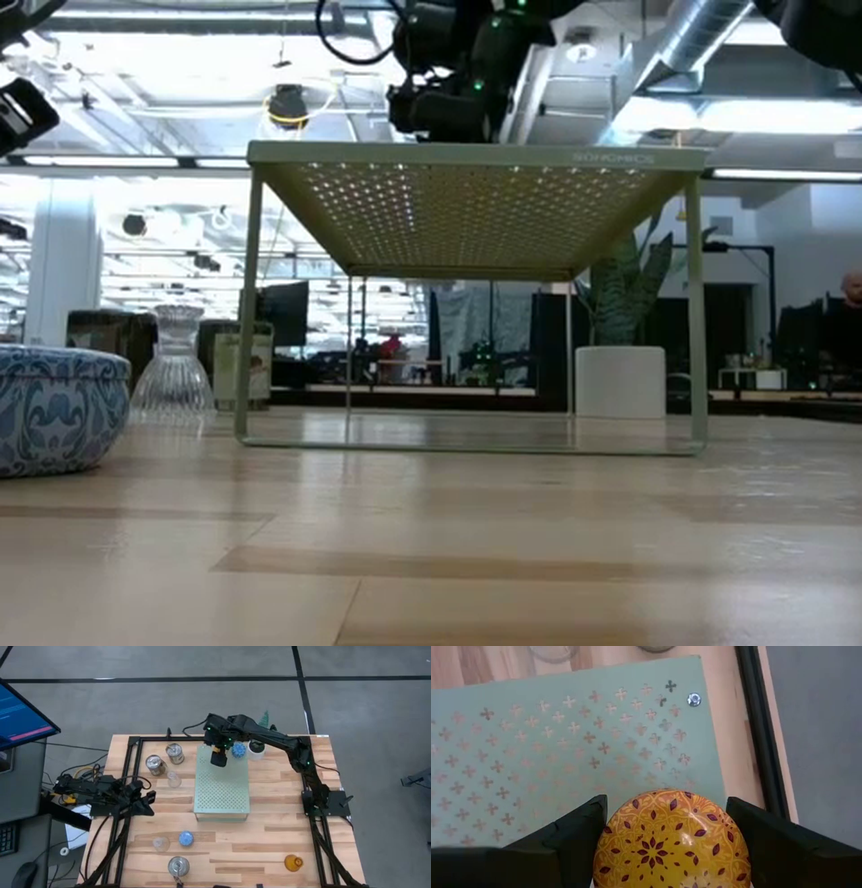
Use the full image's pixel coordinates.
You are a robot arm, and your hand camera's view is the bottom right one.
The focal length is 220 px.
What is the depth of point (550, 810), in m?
0.130
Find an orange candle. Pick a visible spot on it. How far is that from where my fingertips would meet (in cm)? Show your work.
Where the fingertips would meet: pixel (668, 805), depth ~ 10.9 cm
Orange candle: pixel (671, 841), depth ~ 7.6 cm
Forward = object depth - fingertip depth = 7.6 - 10.9 = -3.3 cm
Right of the fingertips ~ -0.2 cm
Down from the fingertips ~ 0.7 cm
Total distance = sqrt(forward**2 + right**2 + down**2) = sqrt((-3.3)**2 + (-0.2)**2 + 0.7**2) = 3.4 cm
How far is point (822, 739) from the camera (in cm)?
115.8
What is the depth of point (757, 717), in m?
0.282
